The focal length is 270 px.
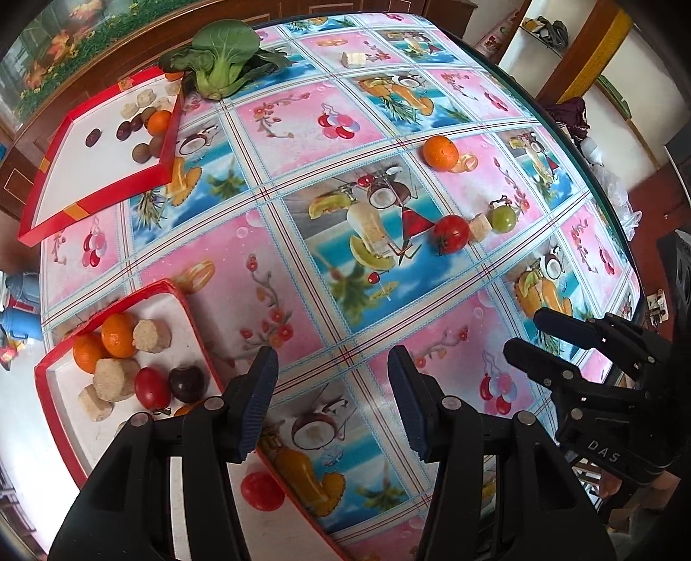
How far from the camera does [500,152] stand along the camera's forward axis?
25.5 centimetres

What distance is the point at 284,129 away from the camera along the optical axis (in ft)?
0.783

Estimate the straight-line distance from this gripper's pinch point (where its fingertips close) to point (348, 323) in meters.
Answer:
0.065

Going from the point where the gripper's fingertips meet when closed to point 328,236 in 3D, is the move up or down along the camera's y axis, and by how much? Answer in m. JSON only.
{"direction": "up", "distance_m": 0.072}

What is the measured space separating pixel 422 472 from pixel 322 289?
171 mm

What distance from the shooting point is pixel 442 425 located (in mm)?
70

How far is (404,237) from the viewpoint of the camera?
8.45 inches

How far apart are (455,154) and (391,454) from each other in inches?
10.52

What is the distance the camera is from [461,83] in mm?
293

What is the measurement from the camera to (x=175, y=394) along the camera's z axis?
152 mm

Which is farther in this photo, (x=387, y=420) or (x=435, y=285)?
(x=435, y=285)

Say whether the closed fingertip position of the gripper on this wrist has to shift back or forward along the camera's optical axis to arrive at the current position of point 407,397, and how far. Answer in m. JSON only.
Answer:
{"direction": "back", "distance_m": 0.043}

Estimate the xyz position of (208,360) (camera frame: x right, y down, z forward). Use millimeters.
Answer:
(-81, 50, 156)

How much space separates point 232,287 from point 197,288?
0.099 feet

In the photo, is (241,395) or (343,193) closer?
(241,395)

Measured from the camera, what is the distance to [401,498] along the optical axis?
15.8cm

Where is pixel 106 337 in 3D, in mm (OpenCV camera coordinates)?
(-168, 40, 142)

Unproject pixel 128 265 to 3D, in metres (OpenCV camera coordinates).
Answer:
(-0.190, -0.017, 0.195)

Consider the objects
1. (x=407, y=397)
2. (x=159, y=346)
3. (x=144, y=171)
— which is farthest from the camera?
(x=144, y=171)

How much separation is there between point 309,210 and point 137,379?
7.46 inches

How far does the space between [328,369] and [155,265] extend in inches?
6.75

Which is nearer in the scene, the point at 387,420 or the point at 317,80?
the point at 387,420

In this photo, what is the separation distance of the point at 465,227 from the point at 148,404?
0.904 feet

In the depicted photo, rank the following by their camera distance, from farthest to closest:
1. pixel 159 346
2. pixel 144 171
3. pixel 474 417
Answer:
1. pixel 144 171
2. pixel 159 346
3. pixel 474 417

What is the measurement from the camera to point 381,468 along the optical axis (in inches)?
6.55

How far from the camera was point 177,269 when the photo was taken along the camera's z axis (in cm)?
19.7

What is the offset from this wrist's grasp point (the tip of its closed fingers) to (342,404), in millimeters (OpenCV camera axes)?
(7, 54, 48)
